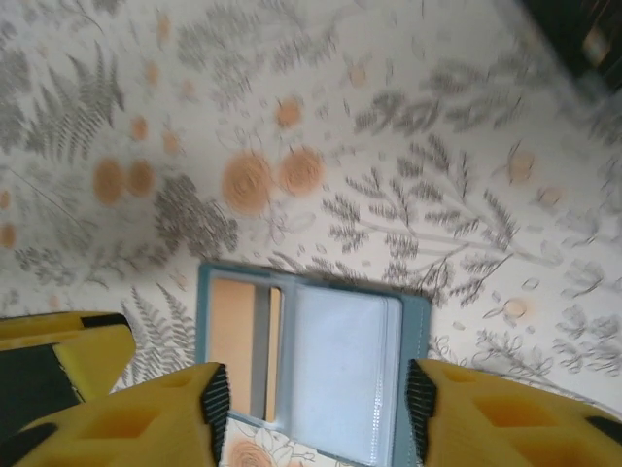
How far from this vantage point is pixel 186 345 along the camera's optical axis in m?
0.285

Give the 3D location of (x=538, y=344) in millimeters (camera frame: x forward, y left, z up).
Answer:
(178, -107, -53)

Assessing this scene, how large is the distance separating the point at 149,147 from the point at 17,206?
20.8 cm

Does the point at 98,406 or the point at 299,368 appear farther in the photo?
the point at 299,368

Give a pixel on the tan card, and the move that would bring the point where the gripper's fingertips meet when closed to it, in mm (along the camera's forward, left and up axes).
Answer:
[234,341], offset (155, 53, -35)

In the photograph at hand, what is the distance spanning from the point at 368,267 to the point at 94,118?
0.276 meters

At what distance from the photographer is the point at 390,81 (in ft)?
0.680

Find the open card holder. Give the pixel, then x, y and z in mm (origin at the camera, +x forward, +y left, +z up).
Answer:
(340, 370), at (214, -15, -77)

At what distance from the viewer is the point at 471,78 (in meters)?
0.188

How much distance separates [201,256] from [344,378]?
133mm

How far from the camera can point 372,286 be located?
21.5 centimetres

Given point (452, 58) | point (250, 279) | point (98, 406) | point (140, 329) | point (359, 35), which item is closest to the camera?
point (98, 406)

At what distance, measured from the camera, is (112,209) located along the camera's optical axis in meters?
0.320

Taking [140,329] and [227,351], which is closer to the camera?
[227,351]

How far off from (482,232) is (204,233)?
0.601 feet

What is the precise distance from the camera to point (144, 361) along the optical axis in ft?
1.007

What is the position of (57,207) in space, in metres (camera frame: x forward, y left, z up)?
(0.357, 0.244, 0.024)

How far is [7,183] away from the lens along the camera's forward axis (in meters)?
0.399

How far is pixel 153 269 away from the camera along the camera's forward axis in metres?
0.299
